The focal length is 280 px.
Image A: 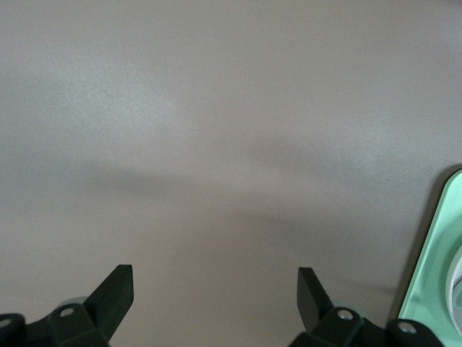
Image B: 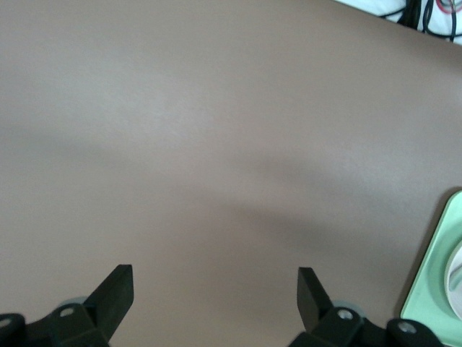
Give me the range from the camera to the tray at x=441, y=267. 47.1 centimetres
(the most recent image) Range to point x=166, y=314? 47.3 centimetres
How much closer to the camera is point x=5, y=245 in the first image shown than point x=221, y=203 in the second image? 11.8 centimetres
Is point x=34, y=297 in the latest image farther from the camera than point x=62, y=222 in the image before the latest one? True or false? true
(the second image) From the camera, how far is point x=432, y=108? 43.7 centimetres
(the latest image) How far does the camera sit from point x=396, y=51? 42.3 centimetres
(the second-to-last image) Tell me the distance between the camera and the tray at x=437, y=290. 34.9 centimetres
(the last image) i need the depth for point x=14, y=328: 9.4 centimetres
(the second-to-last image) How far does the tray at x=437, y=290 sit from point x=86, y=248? 43.7 centimetres
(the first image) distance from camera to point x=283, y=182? 32.6 centimetres
